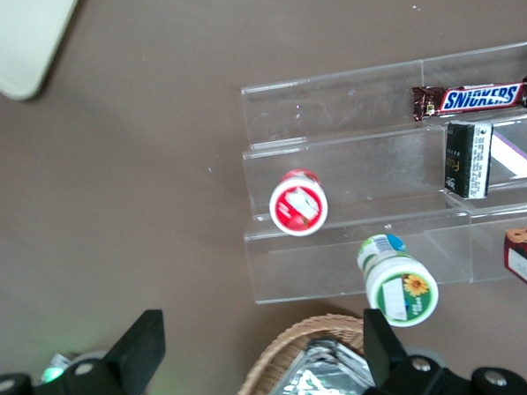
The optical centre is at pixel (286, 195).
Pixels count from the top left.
<question>where's the white lid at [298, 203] relative to the fingertips? xyz in inches, axes x right, y down, z forward</question>
<answer>(0.8, -1.8, 6.5)</answer>
<question>quick one: x, y, z of the sunflower from the camera in inches? axes x right, y down, z forward.</question>
<answer>(4.1, 2.9, 10.6)</answer>
